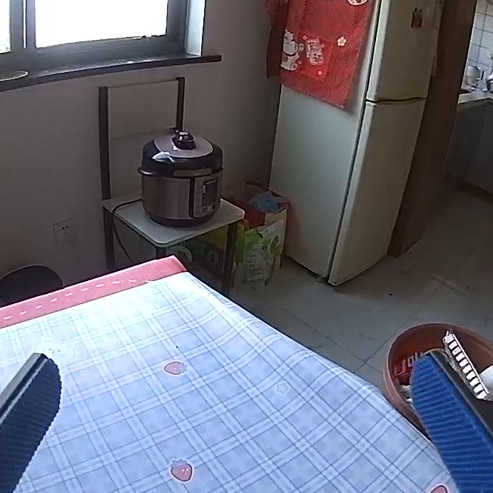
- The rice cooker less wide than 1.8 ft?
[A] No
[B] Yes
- [B] Yes
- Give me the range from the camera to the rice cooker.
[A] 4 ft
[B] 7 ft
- [A] 4 ft
